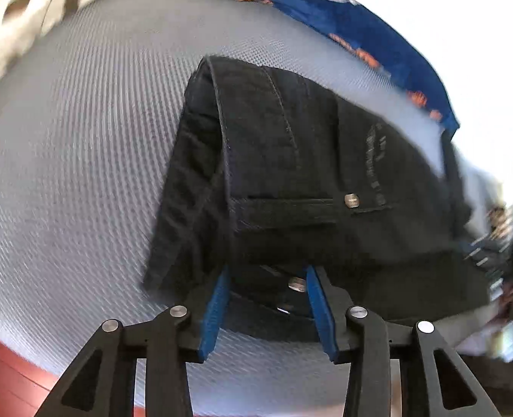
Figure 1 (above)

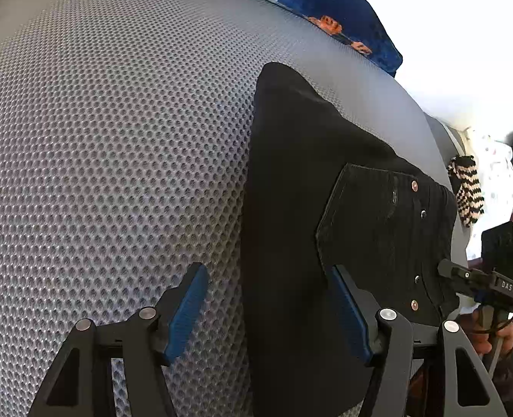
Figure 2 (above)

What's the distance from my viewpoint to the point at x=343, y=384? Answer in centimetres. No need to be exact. 12 centimeters.
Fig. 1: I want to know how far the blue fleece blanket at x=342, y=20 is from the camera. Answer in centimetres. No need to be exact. 34 centimeters.
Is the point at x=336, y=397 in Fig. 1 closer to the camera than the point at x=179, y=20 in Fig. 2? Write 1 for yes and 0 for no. 1
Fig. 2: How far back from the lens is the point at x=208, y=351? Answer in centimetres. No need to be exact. 12 centimeters.
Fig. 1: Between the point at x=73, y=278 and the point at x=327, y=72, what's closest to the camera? The point at x=73, y=278.
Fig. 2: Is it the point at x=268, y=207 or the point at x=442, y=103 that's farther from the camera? The point at x=442, y=103.
